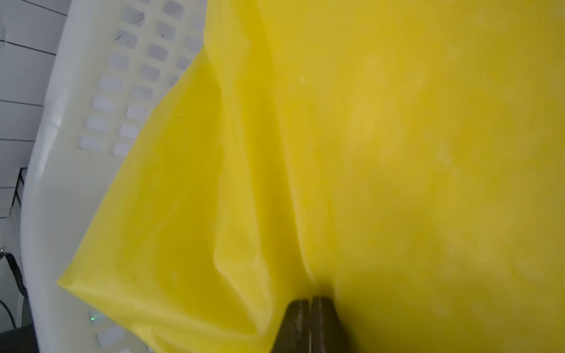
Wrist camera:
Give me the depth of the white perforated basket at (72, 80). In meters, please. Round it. Roughly 0.15 meters from the viewpoint.
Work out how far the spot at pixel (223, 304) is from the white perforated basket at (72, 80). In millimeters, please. Roughly 117 millimeters.
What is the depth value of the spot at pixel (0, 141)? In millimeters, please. Its depth is about 517 millimeters.
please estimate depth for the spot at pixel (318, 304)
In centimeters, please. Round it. Approximately 8 centimeters.
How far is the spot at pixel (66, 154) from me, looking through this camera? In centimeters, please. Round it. 16 centimeters or so.
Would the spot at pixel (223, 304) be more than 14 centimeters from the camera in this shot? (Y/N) N
